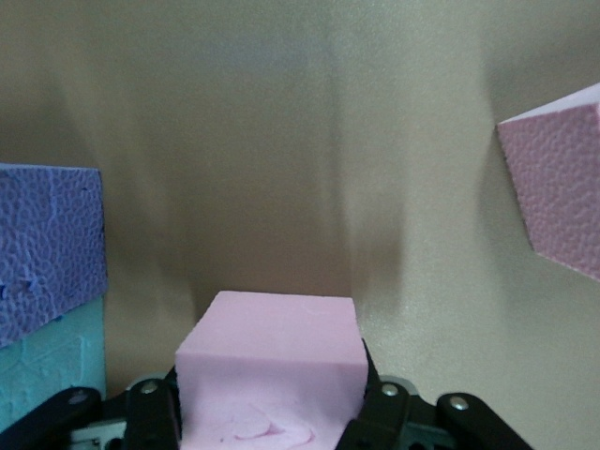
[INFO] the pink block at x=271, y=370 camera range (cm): 11.1
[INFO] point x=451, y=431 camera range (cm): 10.1
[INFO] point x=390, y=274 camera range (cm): 16.6
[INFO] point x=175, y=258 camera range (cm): 17.0
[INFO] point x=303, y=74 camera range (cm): 15.4
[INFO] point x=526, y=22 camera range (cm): 14.6
